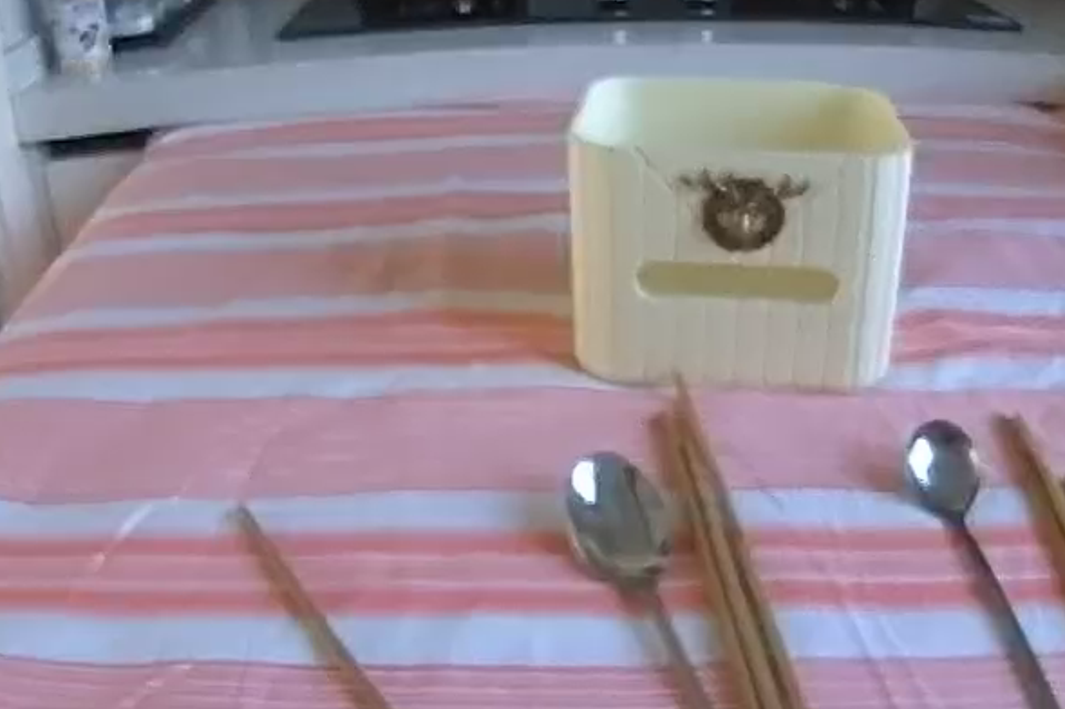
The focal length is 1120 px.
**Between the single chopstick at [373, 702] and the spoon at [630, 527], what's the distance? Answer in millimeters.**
126 mm.

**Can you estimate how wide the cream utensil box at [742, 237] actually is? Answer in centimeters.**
15.7 cm.

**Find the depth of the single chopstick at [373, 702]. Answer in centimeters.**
38.1 cm.

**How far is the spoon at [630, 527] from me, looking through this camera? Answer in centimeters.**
44.3 cm.

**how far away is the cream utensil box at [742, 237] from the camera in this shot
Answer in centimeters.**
50.9 cm.

